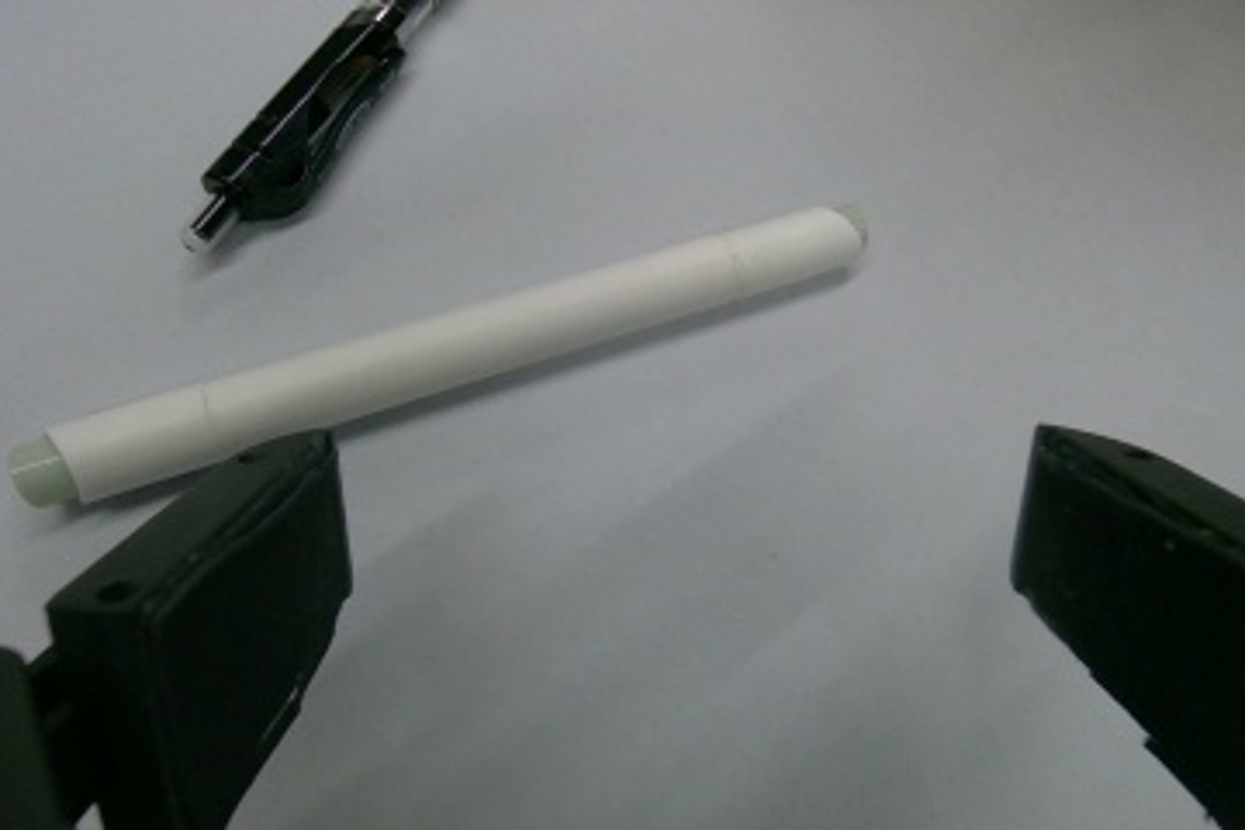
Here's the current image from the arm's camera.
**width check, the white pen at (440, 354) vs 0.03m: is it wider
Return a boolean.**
false

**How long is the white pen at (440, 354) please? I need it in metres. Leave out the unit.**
0.149

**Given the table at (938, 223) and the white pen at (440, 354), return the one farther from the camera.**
table

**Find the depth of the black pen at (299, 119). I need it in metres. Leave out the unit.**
0.141

